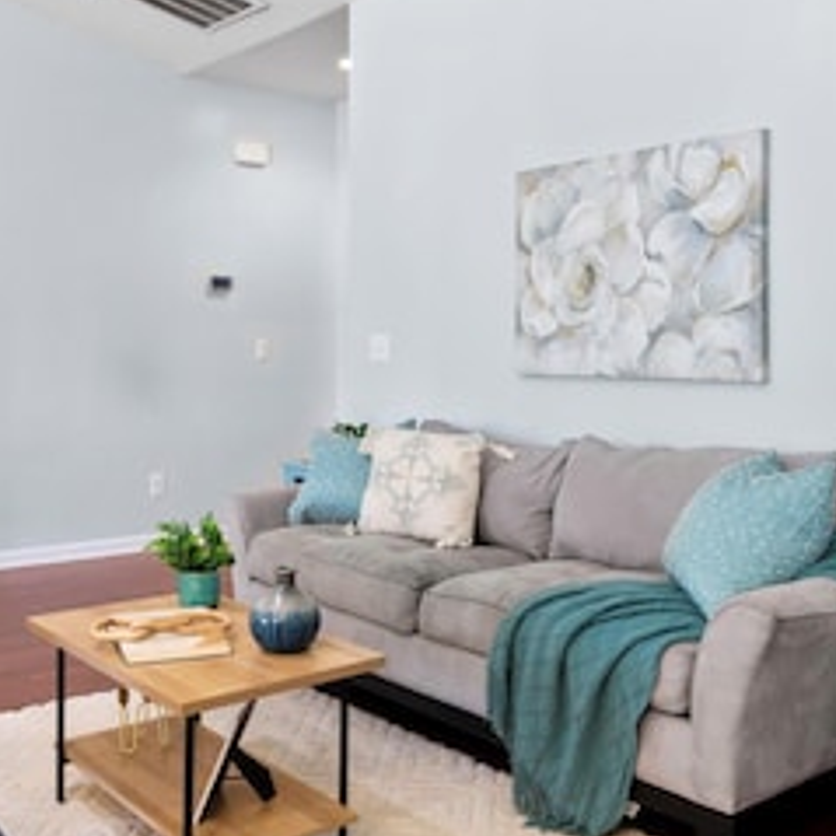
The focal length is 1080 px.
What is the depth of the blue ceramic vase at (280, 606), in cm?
244.5
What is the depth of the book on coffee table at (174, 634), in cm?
246.6
